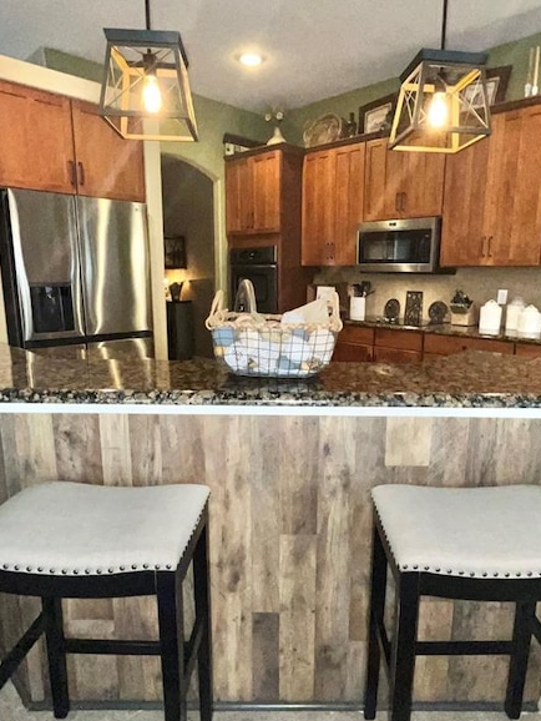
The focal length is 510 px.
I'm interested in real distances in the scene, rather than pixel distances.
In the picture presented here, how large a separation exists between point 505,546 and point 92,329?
11.4ft

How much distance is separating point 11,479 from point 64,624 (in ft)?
1.49

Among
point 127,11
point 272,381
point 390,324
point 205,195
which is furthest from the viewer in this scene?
point 205,195

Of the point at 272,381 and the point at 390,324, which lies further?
the point at 390,324

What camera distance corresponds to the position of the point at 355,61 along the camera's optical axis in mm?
4116

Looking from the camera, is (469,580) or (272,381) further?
(272,381)

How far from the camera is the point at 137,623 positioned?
1.48 metres

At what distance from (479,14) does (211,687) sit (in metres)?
4.02

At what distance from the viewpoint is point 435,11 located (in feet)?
10.9

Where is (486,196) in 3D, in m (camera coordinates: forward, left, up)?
(3.64, -1.57, 1.18)

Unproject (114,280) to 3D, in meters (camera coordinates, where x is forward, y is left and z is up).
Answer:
(3.96, 1.18, 0.60)

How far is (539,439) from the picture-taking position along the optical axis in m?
1.35

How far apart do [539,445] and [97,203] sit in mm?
3488

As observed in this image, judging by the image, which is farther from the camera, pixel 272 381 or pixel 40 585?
pixel 272 381

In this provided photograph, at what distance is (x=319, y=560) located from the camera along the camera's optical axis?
1435 millimetres

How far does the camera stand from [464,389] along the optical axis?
1.22 meters

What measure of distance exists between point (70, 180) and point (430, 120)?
114 inches

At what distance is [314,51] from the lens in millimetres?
3968

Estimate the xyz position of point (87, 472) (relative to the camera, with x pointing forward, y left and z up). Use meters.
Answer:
(1.42, 0.50, -0.31)

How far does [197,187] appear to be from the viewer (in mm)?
5847

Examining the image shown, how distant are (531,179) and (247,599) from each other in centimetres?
327

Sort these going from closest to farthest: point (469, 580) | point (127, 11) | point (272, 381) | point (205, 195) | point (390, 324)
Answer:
1. point (469, 580)
2. point (272, 381)
3. point (127, 11)
4. point (390, 324)
5. point (205, 195)

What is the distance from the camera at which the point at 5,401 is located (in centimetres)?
124
